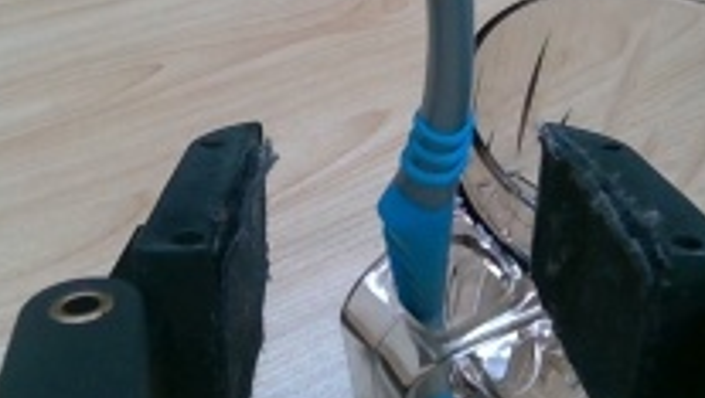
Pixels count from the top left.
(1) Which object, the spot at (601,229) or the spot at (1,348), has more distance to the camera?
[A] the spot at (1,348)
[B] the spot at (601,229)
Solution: A
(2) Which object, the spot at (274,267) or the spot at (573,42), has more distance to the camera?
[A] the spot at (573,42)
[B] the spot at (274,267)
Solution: B
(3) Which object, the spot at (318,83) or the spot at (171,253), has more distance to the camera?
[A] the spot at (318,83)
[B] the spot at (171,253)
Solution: A
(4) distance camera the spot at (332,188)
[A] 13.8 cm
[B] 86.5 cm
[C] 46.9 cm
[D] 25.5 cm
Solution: D
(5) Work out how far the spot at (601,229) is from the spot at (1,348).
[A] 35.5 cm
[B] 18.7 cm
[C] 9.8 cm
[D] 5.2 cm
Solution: B
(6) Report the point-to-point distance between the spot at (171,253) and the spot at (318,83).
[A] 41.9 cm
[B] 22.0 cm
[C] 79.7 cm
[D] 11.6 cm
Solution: B
